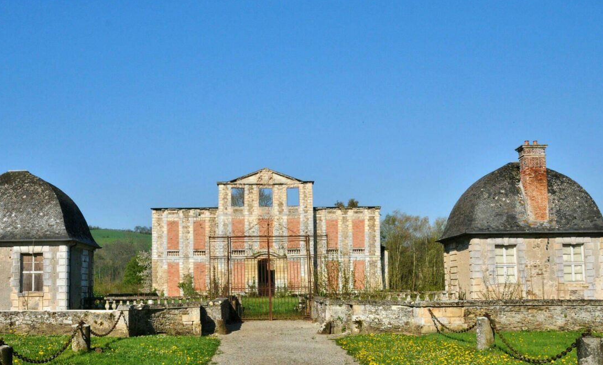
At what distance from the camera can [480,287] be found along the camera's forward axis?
18623 mm

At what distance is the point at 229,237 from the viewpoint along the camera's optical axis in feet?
63.0

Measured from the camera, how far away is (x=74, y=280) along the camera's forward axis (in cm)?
1905

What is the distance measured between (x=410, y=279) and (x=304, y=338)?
1531cm

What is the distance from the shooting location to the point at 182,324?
50.9ft

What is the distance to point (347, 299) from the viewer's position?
17265 millimetres

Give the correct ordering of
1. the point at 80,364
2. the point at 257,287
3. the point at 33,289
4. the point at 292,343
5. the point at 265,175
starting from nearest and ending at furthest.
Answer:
the point at 80,364, the point at 292,343, the point at 33,289, the point at 257,287, the point at 265,175

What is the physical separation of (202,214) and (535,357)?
97.6ft

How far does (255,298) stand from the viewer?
26.2 metres

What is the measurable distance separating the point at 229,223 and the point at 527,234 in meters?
22.1

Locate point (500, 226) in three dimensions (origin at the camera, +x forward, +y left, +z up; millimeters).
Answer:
(18848, -6363, -1428)

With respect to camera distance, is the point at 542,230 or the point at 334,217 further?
the point at 334,217

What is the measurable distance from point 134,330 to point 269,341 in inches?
135

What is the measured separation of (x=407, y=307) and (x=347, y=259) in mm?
22905

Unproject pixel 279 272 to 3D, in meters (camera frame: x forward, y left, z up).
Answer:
(35.69, 1.38, -5.62)

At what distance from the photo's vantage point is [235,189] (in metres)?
39.6

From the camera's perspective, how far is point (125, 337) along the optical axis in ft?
44.8

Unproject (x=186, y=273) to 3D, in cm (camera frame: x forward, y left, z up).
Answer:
(3801, 769, -607)

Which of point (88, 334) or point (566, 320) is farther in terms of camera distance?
point (566, 320)

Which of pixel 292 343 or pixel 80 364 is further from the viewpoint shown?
pixel 292 343

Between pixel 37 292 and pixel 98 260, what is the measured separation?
5051cm

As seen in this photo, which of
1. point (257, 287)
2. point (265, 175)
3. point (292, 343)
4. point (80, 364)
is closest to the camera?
point (80, 364)

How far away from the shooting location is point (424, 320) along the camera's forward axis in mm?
14478
